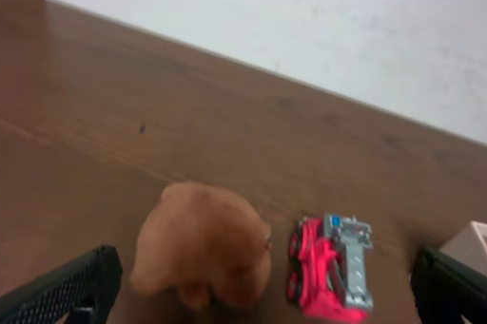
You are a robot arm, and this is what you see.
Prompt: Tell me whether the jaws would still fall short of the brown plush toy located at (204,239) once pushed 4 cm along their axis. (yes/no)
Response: yes

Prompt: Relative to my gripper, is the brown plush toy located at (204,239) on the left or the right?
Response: left

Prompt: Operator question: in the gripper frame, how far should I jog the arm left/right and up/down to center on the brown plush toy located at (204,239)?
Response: left 4.0 cm / down 7.8 cm

